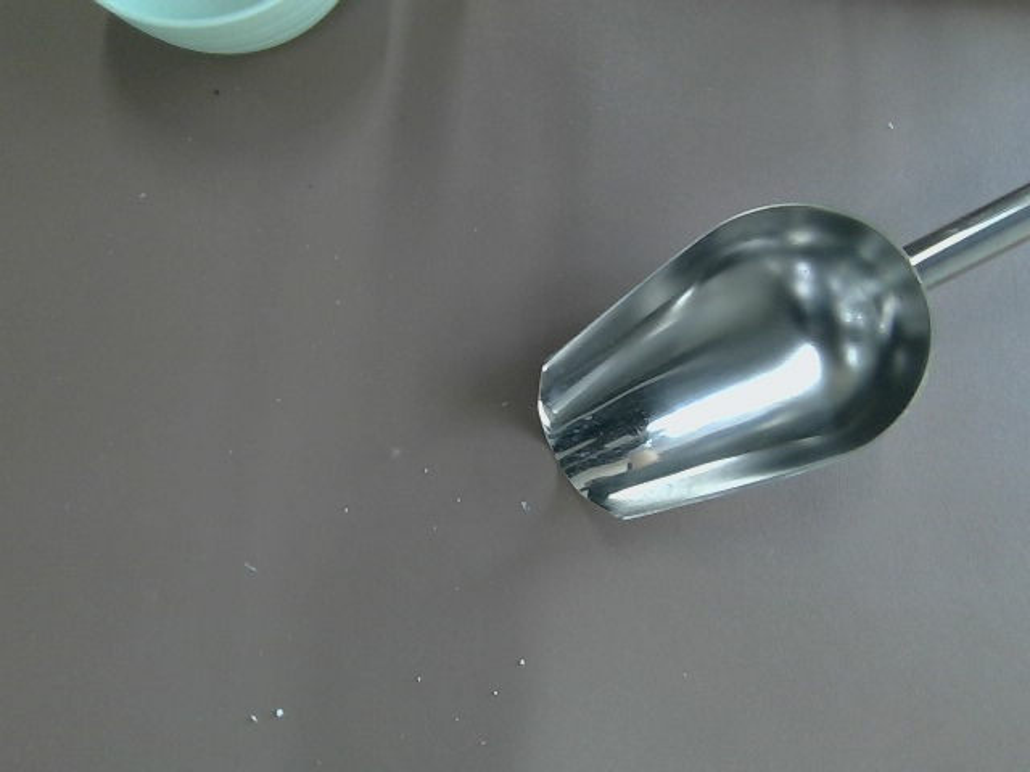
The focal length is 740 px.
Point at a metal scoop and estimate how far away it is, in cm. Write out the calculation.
Position in the image: (758, 372)
Edge pixels: (757, 210), (830, 457)
Span in pixels = √((830 − 757)² + (457 − 210)²) = 258 px
Actual span ≈ 9.6 cm
Distance = focal length × actual span / span in pixels = 740 × 9.6 / 258 = 27.5 cm
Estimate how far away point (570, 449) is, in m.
0.303
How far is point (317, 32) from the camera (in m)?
0.341
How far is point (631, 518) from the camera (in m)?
0.305
